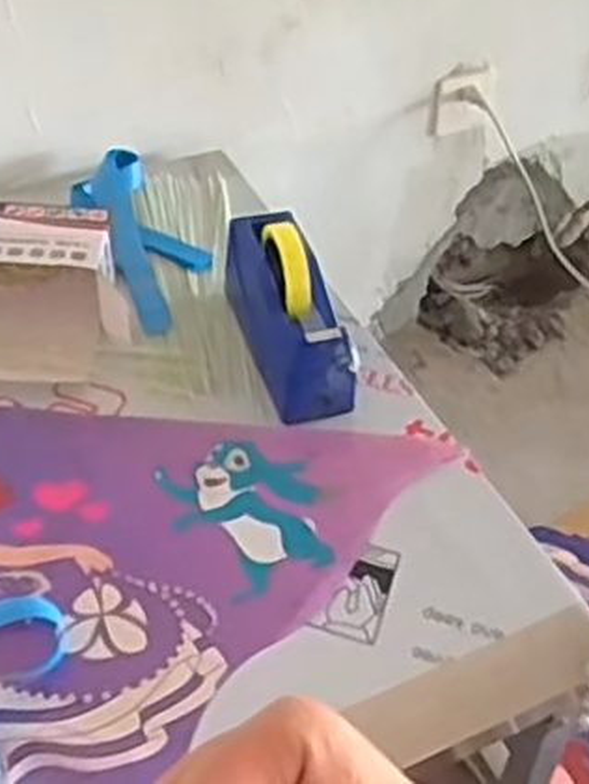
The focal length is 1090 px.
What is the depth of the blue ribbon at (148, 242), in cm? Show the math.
Opposite edges: (70, 190), (171, 327)
True size: about 18.1 cm
Apparent size = sqrt((171 - 70)^2 + (327 - 190)^2) = 170 px
Distance from the camera = focal length * true size / apparent size = 1090 * 18.1 / 170 = 116.1 cm
